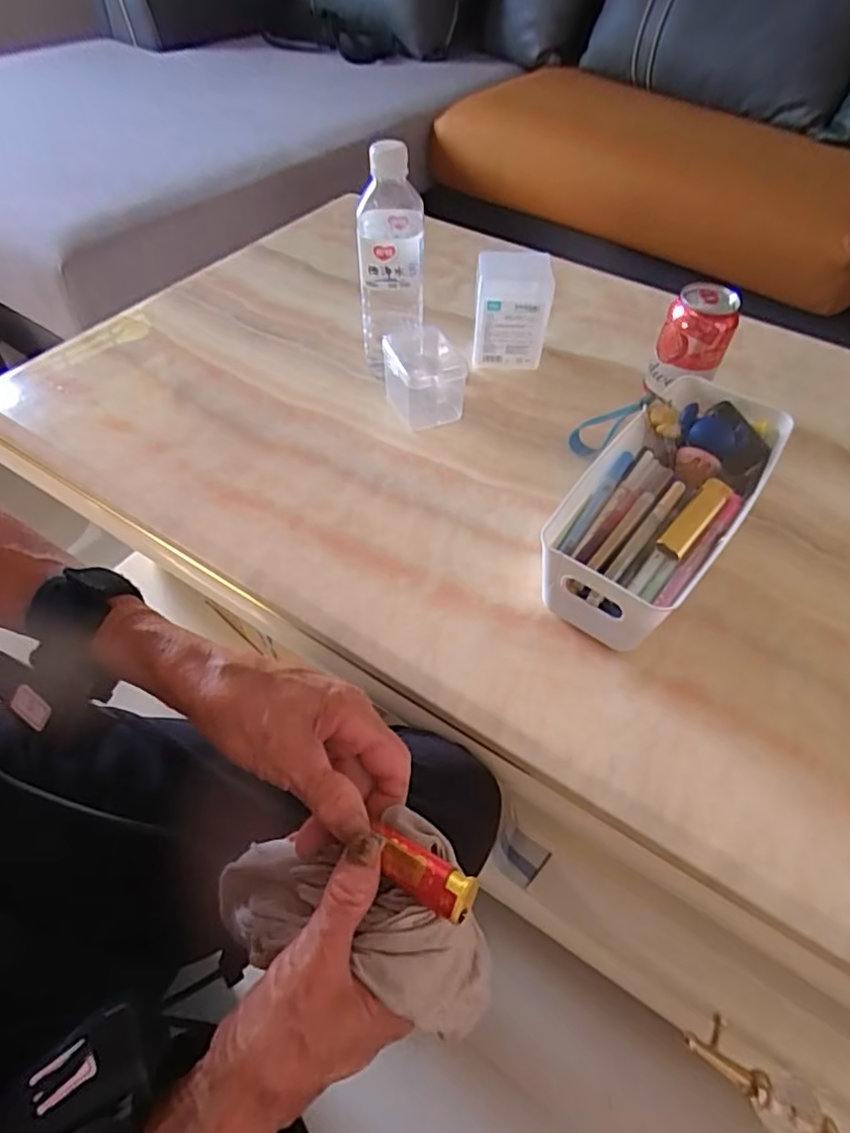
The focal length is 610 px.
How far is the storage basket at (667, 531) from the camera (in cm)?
49.9
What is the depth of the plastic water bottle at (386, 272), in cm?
59.7
